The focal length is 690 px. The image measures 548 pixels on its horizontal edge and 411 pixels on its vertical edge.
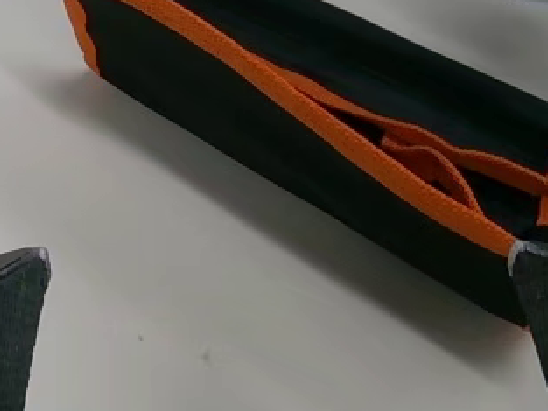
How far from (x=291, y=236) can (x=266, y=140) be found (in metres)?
0.03

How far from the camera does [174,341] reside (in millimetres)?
181

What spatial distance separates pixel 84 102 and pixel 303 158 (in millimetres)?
89

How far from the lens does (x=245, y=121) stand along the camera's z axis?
0.670ft

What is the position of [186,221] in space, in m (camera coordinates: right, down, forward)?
(-0.027, 0.005, 0.211)

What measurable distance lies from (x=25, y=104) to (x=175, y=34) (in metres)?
0.07

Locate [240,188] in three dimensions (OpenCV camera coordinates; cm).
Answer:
(-1.1, -0.6, 22.5)

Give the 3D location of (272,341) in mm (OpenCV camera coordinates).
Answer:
(-1, 37, 187)

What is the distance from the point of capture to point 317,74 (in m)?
0.25

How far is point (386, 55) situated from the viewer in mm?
259

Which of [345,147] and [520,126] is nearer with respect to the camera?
[345,147]

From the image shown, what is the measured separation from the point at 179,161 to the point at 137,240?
0.120 ft

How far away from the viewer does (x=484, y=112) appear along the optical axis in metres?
0.25

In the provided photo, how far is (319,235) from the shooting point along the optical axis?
0.708ft

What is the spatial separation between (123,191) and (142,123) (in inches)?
1.29

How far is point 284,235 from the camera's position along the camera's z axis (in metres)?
0.21

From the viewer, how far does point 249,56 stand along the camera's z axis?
186 millimetres

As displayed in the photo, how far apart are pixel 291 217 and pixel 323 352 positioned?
4.8 centimetres

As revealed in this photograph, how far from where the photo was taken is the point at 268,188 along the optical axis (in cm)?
22.7
